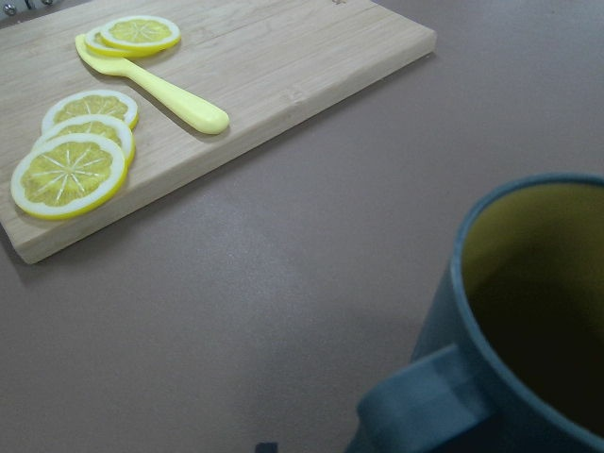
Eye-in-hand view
Which is closer to where the photo was taken from, the spot at 15,265 or the spot at 485,156?
=> the spot at 15,265
How far do you reckon the spot at 485,156 is from the spot at 461,211? (Unit: inches)
=> 2.1 inches
What distance is the spot at 348,128 from the camera at? (Unit: inches)
=> 11.7 inches
So how far away from us is the spot at 165,355 in this picture? (Unit: inches)
=> 7.7 inches
So which is further, the spot at 358,31 or the spot at 461,211?
=> the spot at 358,31
How much distance separates the camera from the spot at 192,274? (Unit: inches)
=> 8.8 inches
Please give distance of the spot at 348,128 from the spot at 192,274. (Unit: inches)
=> 5.7 inches
